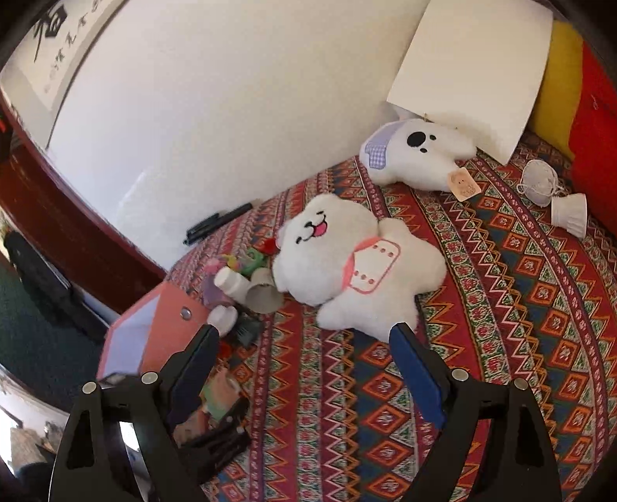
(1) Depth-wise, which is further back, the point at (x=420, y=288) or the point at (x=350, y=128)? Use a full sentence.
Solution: In terms of distance to the camera, between the point at (x=420, y=288) and the point at (x=350, y=128) the larger belongs to the point at (x=350, y=128).
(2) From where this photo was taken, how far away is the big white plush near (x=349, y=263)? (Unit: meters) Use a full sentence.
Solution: In this image, the depth of the big white plush near (x=349, y=263) is roughly 0.263 m.
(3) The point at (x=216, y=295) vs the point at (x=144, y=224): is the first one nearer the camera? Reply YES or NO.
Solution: YES.
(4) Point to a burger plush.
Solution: This image doesn't seem to have a burger plush in it.
